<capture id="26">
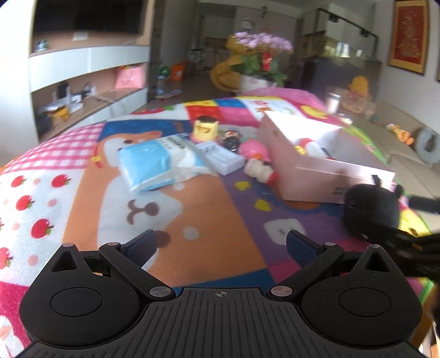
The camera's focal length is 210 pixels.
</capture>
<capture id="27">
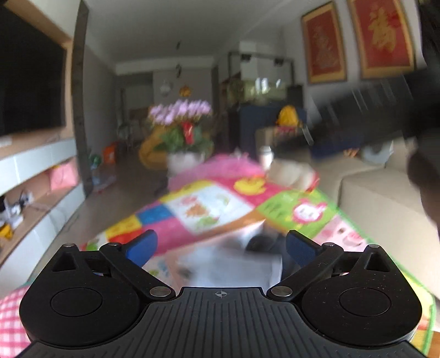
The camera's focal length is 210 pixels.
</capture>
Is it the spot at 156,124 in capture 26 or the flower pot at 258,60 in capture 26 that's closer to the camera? The spot at 156,124 in capture 26
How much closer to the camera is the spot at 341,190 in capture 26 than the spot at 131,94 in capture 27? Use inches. 178.2 inches
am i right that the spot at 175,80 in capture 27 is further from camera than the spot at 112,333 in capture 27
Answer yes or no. Yes
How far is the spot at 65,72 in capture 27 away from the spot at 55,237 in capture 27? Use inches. 66.7 inches
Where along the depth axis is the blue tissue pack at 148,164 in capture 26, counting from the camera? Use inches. 8.6 inches
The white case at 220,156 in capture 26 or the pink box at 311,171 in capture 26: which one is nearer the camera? The pink box
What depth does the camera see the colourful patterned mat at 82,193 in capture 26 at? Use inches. 8.4 inches
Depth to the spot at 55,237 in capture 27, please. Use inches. 46.3 inches
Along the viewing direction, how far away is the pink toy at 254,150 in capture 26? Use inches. 11.8 inches
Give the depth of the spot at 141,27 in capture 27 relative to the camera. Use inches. 104.9 inches
